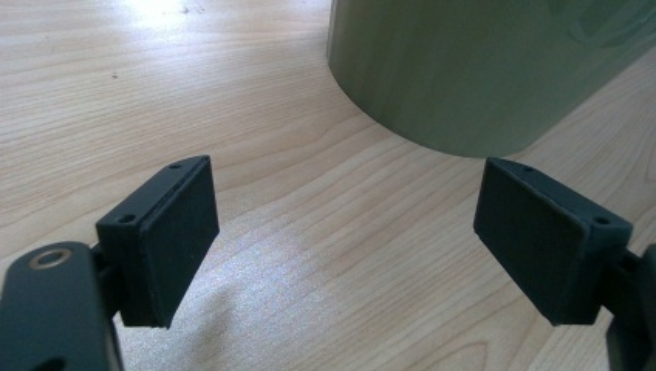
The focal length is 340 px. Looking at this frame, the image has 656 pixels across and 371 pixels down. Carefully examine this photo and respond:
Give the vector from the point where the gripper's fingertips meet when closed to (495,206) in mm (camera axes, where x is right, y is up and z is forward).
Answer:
(43, -11, -13)

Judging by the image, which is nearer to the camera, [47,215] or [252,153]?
[47,215]

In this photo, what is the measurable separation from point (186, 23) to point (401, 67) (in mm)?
149

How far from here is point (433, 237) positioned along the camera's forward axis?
0.528ft

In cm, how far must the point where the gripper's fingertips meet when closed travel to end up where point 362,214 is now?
5.8

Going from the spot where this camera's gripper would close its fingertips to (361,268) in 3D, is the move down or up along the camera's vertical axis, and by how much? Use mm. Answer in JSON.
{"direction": "down", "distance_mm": 40}

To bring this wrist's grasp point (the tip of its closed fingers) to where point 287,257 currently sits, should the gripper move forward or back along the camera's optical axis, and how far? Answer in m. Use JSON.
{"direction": "forward", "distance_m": 0.034}

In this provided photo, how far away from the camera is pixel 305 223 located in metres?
0.152

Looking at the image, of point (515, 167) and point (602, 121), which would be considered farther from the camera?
point (602, 121)

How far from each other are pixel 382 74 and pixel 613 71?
0.108 metres

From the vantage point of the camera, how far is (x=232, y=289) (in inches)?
5.11

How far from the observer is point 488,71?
14.7 centimetres

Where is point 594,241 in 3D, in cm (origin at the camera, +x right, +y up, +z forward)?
(5.3, -1.1, 6.6)

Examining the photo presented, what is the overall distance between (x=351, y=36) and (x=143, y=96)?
11.6 cm

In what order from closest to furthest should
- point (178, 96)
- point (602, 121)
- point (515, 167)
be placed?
1. point (515, 167)
2. point (178, 96)
3. point (602, 121)

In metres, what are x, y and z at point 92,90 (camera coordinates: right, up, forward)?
(-0.122, 0.049, 0.173)

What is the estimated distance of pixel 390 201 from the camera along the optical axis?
16.8cm

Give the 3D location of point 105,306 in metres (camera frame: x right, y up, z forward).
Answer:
(-0.041, -0.022, 0.061)

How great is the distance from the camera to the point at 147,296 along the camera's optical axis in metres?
0.071

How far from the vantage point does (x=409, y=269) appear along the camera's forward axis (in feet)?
0.489

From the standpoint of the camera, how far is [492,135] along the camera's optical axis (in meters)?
0.181

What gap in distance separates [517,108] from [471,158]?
0.135 ft

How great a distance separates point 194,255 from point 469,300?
117 millimetres

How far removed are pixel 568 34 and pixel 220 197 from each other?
15.8cm

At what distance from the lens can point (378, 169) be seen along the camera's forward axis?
17.9cm

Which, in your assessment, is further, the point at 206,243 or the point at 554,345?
the point at 554,345

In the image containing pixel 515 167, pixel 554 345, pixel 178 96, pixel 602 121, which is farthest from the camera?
pixel 602 121
